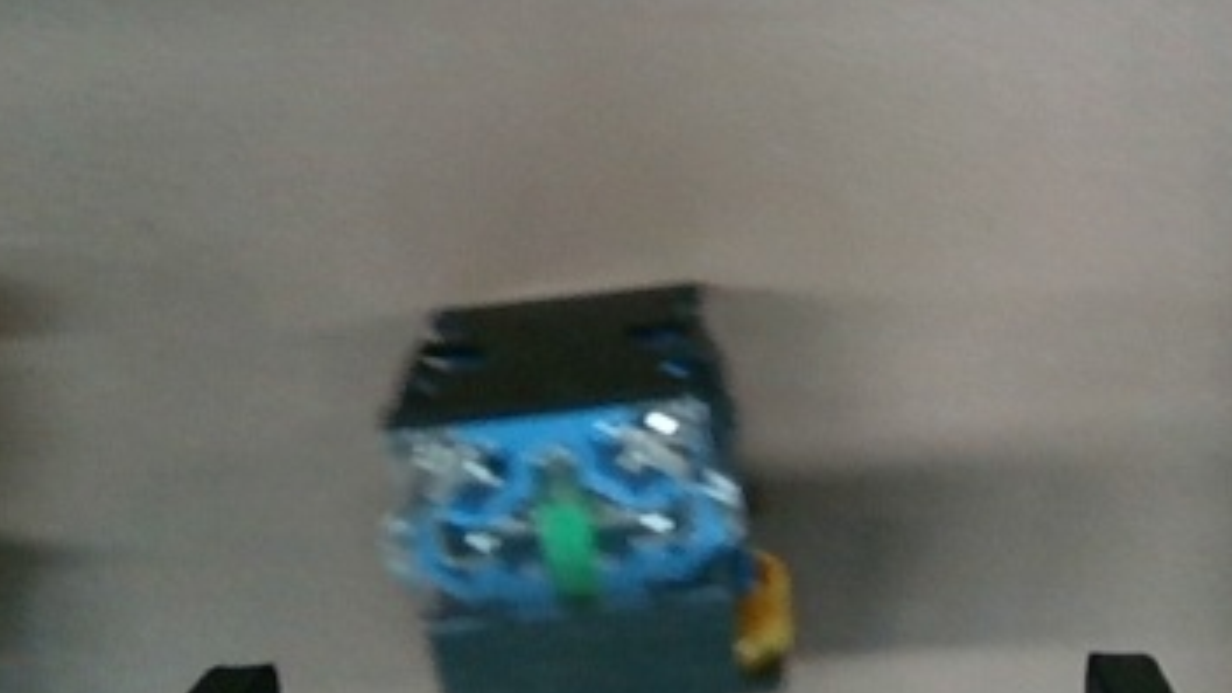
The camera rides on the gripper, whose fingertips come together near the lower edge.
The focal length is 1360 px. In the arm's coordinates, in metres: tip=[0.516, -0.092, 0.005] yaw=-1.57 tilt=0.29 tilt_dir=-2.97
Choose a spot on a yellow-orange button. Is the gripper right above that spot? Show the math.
Yellow-orange button: at (589, 666)
Spot straight below the gripper: (692, 689)
Error right in the image ≈ -0.011 m
Error up in the image ≈ 0.014 m
Image right, in the arm's axes = (cos(yaw), sin(yaw)) = (cos(-1.57), sin(-1.57)) = (0.001, -1.000)
Image up, in the arm's axes = (-sin(yaw), cos(yaw)) = (1.000, 0.001)
Move = error right × image right + error up × image up = -0.011 × (0.001, -1.000) + 0.014 × (1.000, 0.001) = (0.014, 0.011) m
Goal = tip + move = (0.516, -0.092) + (0.014, 0.011) = (0.530, -0.081) m
Distance to move = √(0.014² + 0.011²) = 0.018 m
Lined up (within 0.02 m)? 0.018 < 0.02, so yes
